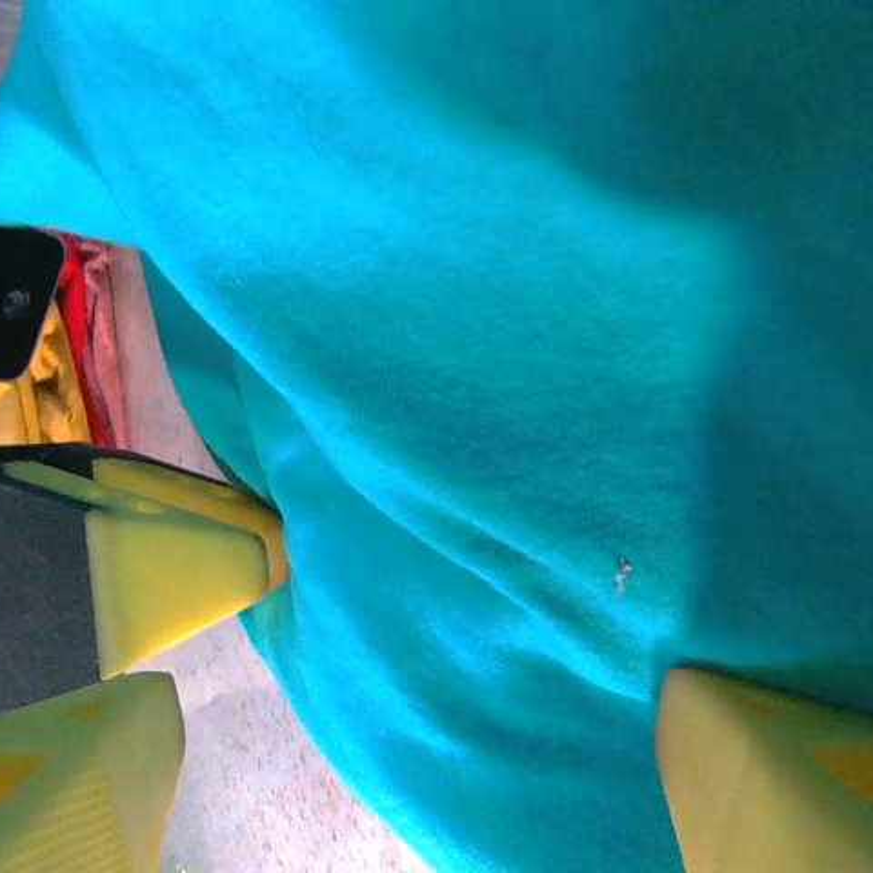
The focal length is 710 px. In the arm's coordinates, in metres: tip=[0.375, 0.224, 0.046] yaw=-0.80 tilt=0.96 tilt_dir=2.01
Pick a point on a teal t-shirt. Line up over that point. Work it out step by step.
Teal t-shirt: pixel (566, 304)
Going straight down, the gripper lands at: (555, 651)
Error right in the image ≈ 0.004 m
Error up in the image ≈ 0.052 m
Image right, in the arm's axes = (cos(yaw), sin(yaw)) = (cos(-0.80), sin(-0.80)) = (0.697, -0.717)
Image up, in the arm's axes = (-sin(yaw), cos(yaw)) = (0.717, 0.697)
Move = error right × image right + error up × image up = 0.004 × (0.697, -0.717) + 0.052 × (0.717, 0.697) = (0.040, 0.033) m
New position = tip + move = (0.375, 0.224) + (0.040, 0.033) = (0.415, 0.257) m
Length of the move = √(0.040² + 0.033²) = 0.052 m
Lined up before the move (within 0.02 m)? 0.052 ≥ 0.02, so no
